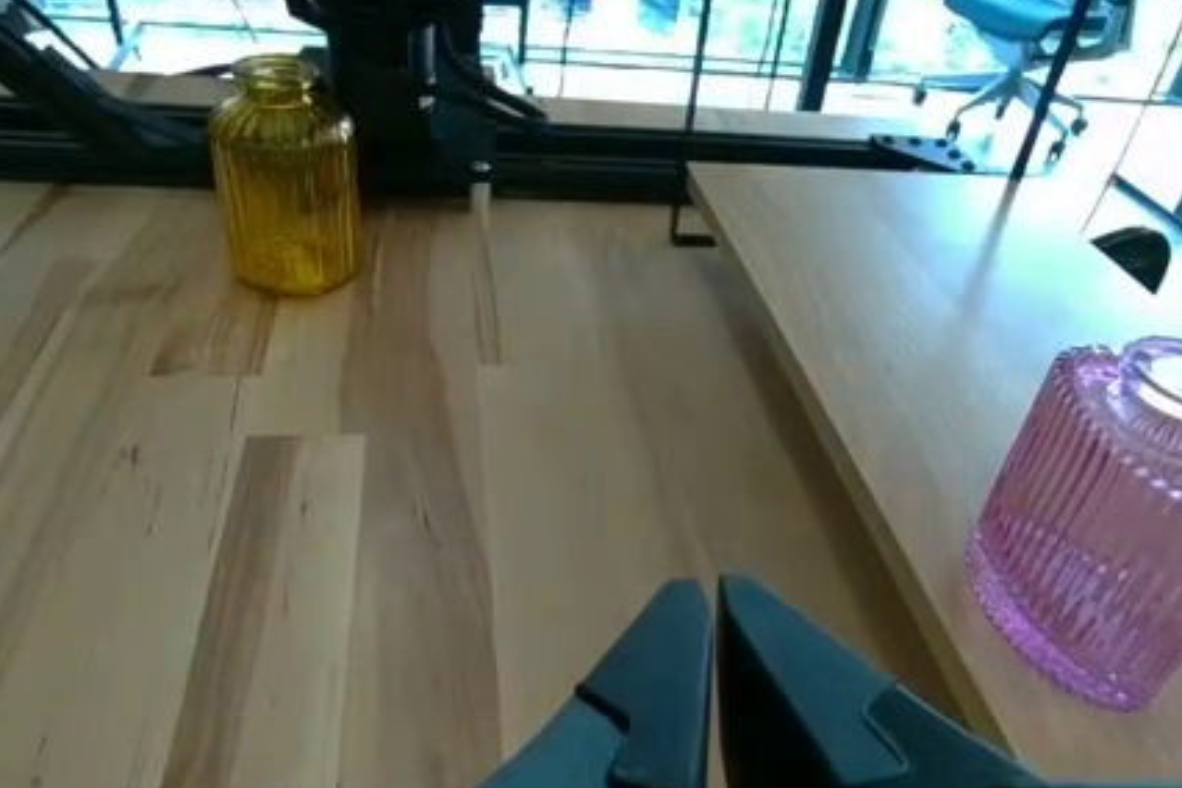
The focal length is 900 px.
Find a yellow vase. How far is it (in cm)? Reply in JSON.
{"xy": [278, 129], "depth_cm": 37.8}
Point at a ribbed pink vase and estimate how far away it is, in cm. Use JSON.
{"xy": [1147, 500], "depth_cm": 19.9}
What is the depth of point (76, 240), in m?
0.44
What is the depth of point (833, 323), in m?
0.37
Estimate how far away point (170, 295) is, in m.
0.41
